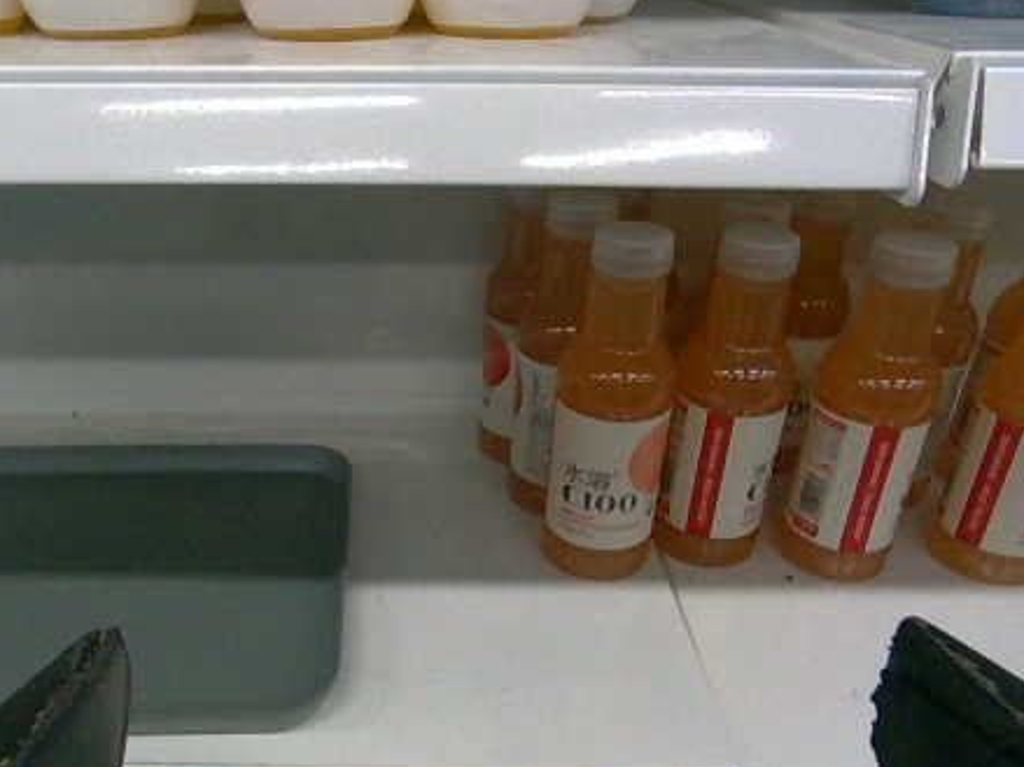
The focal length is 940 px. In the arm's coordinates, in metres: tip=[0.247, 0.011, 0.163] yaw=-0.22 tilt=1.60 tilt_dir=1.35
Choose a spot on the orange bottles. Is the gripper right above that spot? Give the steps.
Orange bottles: at (740, 404)
Going straight down, the gripper lands: below the image
Gap right in the image ≈ 0.168 m
Gap up in the image ≈ 0.372 m
Image right, in the arm's axes = (cos(yaw), sin(yaw)) = (cos(-0.22), sin(-0.22)) = (0.976, -0.218)
Image up, in the arm's axes = (-sin(yaw), cos(yaw)) = (0.218, 0.976)
Move = gap right * image right + gap up * image up = 0.168 * (0.976, -0.218) + 0.372 * (0.218, 0.976) = (0.245, 0.326) m
New position = tip + move = (0.247, 0.011) + (0.245, 0.326) = (0.492, 0.337) m
Length of the move = sqrt(0.245^2 + 0.326^2) = 0.408 m
Lined up (within 0.02 m)? 0.408 >= 0.02, so no
